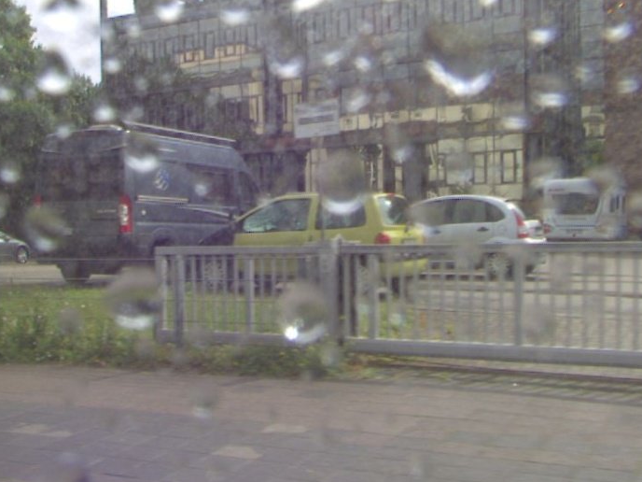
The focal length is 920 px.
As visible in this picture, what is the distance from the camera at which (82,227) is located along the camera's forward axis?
47.9 ft

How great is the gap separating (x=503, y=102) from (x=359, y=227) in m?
34.2

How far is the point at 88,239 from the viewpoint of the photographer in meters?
14.5

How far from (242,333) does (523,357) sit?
279cm

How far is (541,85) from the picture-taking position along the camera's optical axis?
148ft

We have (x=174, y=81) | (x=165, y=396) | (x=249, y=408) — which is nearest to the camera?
(x=249, y=408)

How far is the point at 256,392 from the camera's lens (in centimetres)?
759

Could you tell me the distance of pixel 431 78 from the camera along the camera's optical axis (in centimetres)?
4671

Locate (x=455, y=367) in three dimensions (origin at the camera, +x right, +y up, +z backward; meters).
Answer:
(1.20, -1.11, -8.51)

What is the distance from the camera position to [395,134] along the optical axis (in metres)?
47.4

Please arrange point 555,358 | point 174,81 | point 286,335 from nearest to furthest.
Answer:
point 555,358 → point 286,335 → point 174,81

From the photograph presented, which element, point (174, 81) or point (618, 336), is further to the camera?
point (174, 81)

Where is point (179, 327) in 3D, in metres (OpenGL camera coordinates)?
(-1.42, -0.83, -9.04)

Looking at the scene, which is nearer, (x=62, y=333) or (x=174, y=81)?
(x=62, y=333)

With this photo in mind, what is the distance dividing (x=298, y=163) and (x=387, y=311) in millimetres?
39773

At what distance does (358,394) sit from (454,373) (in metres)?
1.24

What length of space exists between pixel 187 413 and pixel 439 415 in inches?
73.7

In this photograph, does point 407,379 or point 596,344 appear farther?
point 596,344

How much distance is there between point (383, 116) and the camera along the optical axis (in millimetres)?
47687

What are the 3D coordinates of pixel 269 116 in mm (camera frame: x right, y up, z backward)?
(-2961, 6645, -50947)

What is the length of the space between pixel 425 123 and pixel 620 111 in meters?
9.00

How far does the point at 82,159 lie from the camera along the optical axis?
47.8ft

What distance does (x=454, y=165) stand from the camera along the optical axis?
155ft
